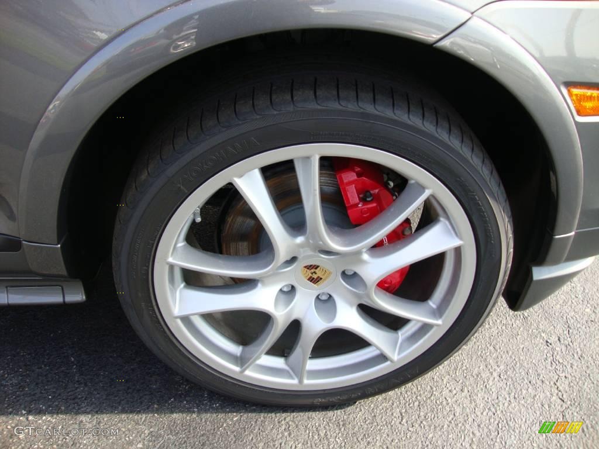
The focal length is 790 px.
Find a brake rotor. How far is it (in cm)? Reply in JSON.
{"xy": [287, 204], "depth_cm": 154.0}
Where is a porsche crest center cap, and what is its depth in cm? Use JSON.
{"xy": [315, 275], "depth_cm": 147.9}
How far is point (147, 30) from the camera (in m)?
1.211
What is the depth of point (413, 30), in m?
1.223
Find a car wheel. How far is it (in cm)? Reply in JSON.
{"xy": [298, 245], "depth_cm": 143.0}
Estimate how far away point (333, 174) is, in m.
1.491
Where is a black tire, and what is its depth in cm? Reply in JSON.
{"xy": [304, 122], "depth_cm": 129.6}
